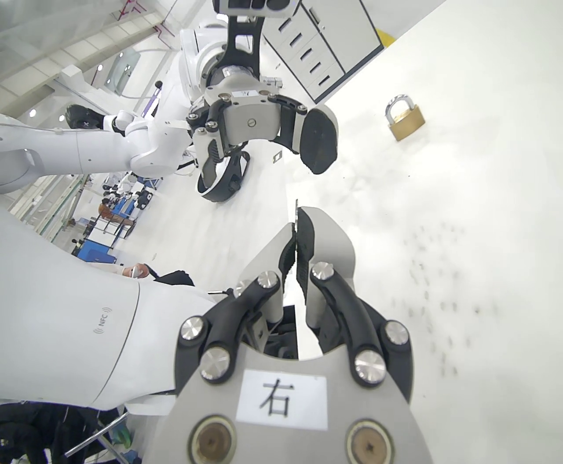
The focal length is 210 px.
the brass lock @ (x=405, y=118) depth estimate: 297 millimetres
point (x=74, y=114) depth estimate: 1336 millimetres
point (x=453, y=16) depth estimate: 359 millimetres
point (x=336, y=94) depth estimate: 525 millimetres
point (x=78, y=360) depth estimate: 255 millimetres
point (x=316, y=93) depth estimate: 1974 millimetres
